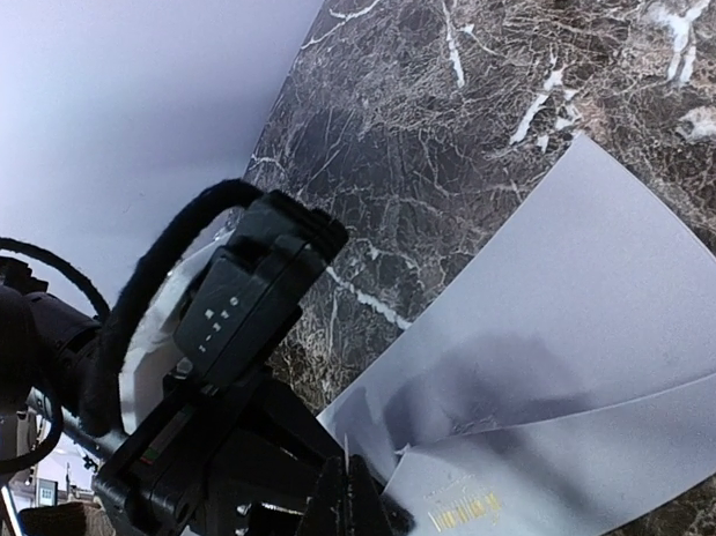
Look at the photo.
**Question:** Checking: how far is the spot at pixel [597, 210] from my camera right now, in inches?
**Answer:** 4.5 in

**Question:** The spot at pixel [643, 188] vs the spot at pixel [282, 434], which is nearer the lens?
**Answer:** The spot at pixel [643, 188]

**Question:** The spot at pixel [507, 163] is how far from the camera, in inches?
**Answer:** 6.0 in

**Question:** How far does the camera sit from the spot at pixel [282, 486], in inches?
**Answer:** 4.5 in

